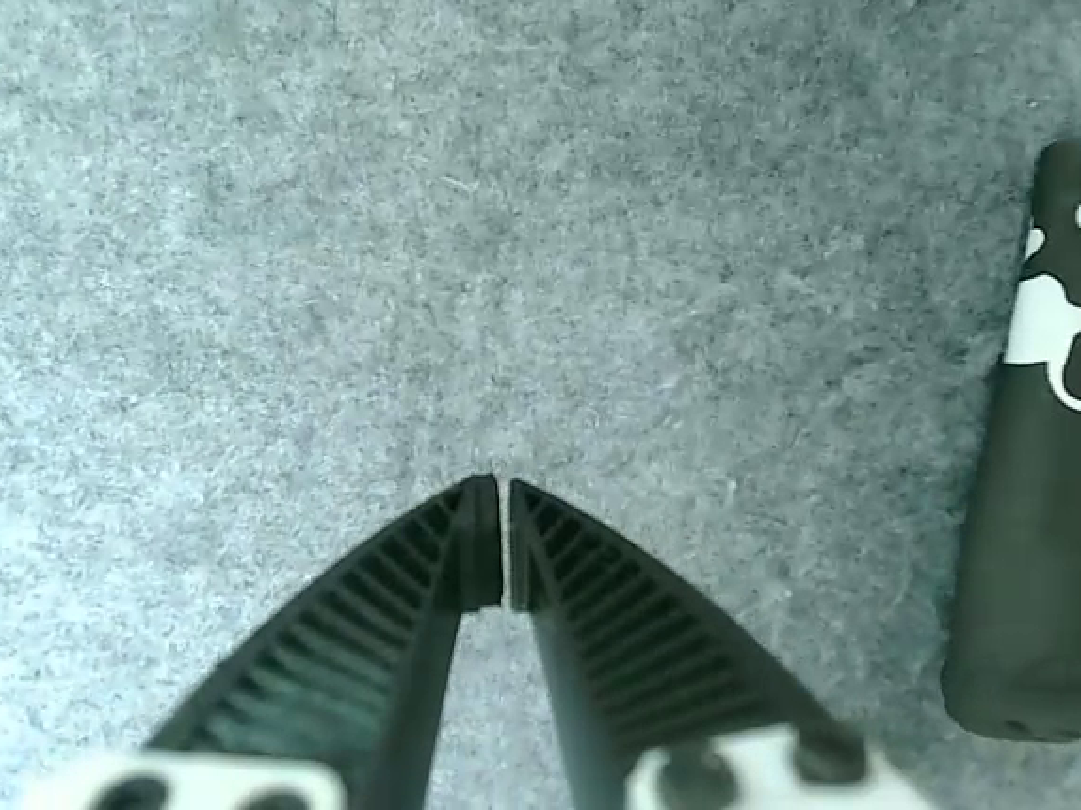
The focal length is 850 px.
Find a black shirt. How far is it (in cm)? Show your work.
Pixel: (1059, 530)
Opposite edges: (1048, 145), (1048, 741)
Span in the image = 741 − 145 = 596 px
True span ≈ 16.3 cm
Depth = focal length × true span ÷ span in the image = 850 × 16.3 ÷ 596 = 23.2 cm
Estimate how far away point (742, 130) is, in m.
0.215
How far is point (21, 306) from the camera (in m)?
0.226
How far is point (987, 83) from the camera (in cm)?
21.2
